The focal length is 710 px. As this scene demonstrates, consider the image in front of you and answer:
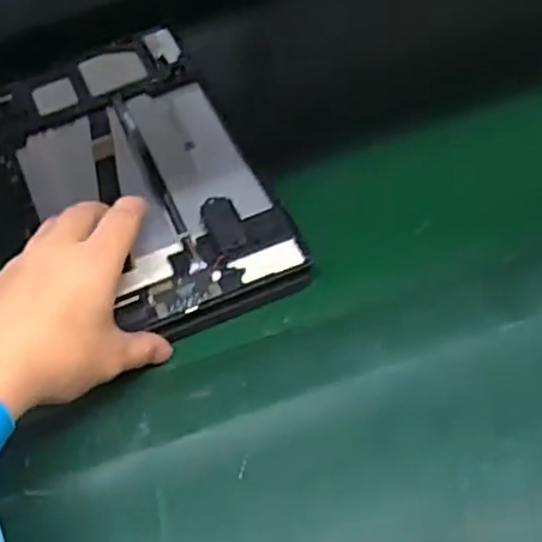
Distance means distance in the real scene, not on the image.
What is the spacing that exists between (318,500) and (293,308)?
12.0 centimetres

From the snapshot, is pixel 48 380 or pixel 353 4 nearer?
pixel 48 380

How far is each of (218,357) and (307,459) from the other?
0.08 meters

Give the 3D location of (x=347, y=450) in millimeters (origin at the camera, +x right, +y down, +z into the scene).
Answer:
(38, 90, 354)

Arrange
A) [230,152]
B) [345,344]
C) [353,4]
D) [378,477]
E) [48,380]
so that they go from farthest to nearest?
[353,4], [230,152], [345,344], [378,477], [48,380]

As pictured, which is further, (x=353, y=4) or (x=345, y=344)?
(x=353, y=4)

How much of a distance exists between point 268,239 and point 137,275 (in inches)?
3.07

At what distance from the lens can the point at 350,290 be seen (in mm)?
424

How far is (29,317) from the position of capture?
31.1cm

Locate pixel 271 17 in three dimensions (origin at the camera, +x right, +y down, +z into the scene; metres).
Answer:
(-0.003, -0.289, 0.880)

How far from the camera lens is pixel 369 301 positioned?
0.41 meters

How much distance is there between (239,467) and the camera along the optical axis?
35.4 cm

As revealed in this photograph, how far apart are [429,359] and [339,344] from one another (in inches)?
1.87

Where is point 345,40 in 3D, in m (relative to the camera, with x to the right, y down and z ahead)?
(0.082, -0.258, 0.873)

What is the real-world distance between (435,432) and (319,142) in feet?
2.04

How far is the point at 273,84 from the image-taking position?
0.91 metres

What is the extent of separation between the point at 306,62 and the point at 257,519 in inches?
26.23

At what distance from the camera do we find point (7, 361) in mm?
293

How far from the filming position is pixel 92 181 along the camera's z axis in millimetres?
455

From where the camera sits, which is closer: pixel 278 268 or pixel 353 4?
pixel 278 268

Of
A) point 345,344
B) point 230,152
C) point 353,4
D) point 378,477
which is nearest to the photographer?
point 378,477

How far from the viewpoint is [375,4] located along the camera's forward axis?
848 millimetres

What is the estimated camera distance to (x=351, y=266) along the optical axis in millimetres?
440
